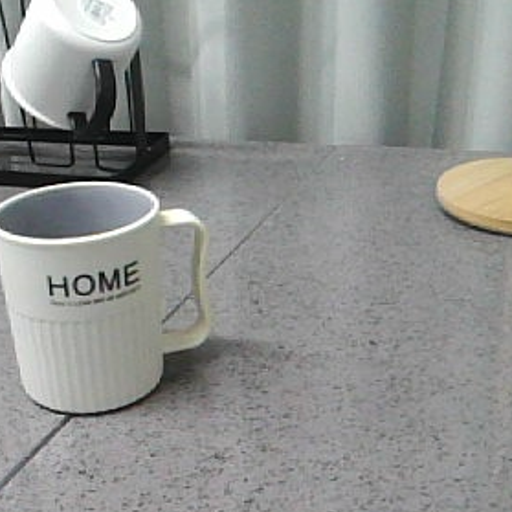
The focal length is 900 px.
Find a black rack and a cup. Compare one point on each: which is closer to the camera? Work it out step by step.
Black rack: at (30, 155), depth ≈ 78.3 cm
Cup: at (79, 244), depth ≈ 40.3 cm
Depths: 40.3 < 78.3
Answer: cup
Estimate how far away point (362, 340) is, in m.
0.50
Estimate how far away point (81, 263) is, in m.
0.41
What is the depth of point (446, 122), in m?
0.79
